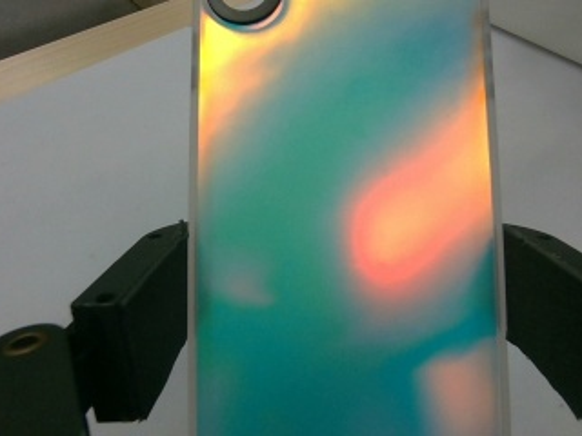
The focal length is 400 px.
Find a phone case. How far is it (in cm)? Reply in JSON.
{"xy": [346, 340], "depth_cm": 7.8}
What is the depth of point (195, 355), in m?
0.078
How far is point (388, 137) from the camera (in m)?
0.081
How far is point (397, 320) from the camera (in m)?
0.078
